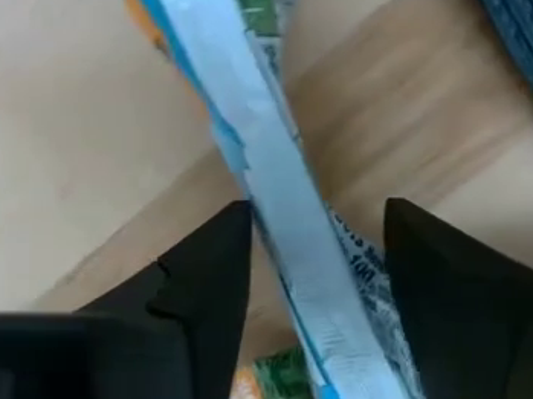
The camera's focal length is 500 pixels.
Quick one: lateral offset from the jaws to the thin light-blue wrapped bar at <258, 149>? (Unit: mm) 14 mm left
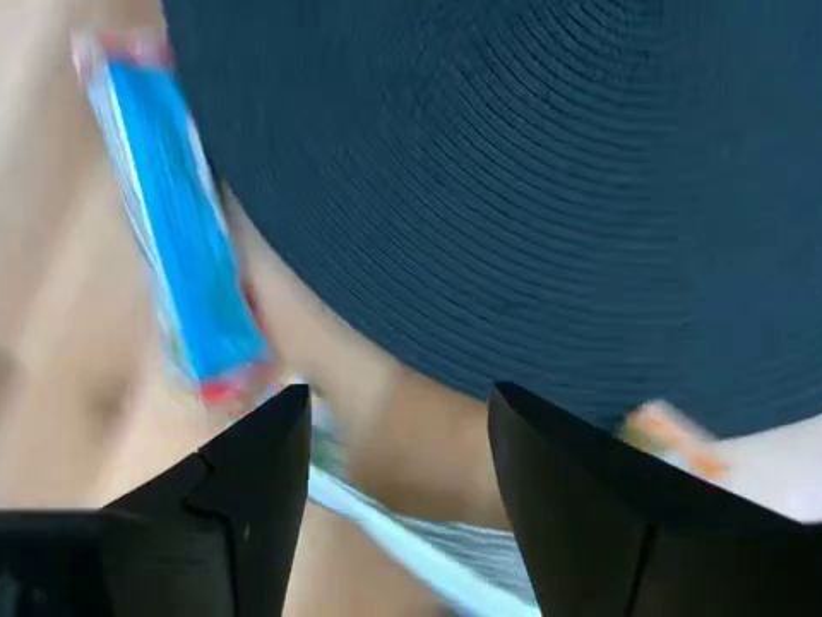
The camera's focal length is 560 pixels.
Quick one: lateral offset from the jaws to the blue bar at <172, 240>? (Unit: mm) 74 mm left
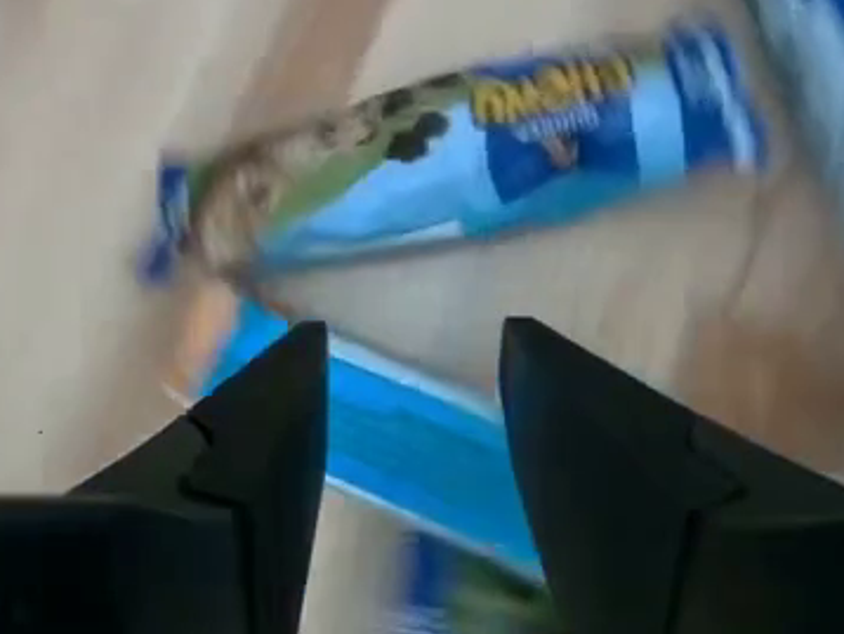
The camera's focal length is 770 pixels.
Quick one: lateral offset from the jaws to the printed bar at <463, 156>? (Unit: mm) 12 mm right
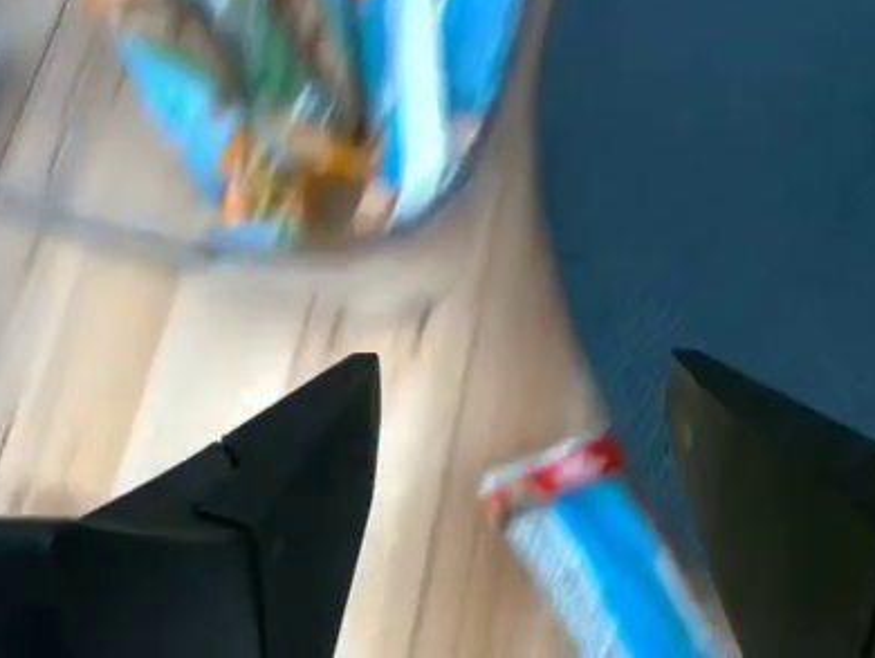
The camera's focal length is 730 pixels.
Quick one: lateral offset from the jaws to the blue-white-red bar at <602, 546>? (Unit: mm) 28 mm right
